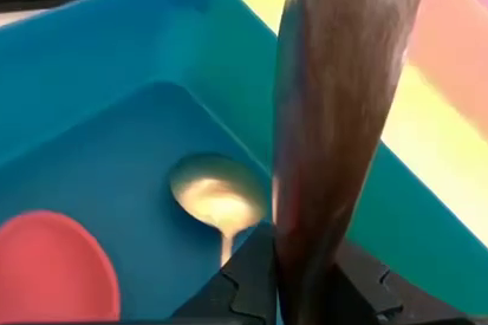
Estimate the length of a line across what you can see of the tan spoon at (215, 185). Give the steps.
True size: about 4.8 cm
Edges: (194, 155), (244, 228)
Apparent size = sqrt((244 - 194)^2 + (228 - 155)^2) = 88 px
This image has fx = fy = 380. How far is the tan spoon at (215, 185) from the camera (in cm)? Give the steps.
Depth = focal length * true size / apparent size = 380 * 4.8 / 88 = 20.7 cm
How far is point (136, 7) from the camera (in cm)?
16.8
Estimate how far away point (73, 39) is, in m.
0.154
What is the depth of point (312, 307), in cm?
7.7
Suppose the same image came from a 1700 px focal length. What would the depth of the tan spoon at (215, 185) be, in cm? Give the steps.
Depth = focal length * true size / apparent size = 1700 * 4.8 / 88 = 92.7 cm
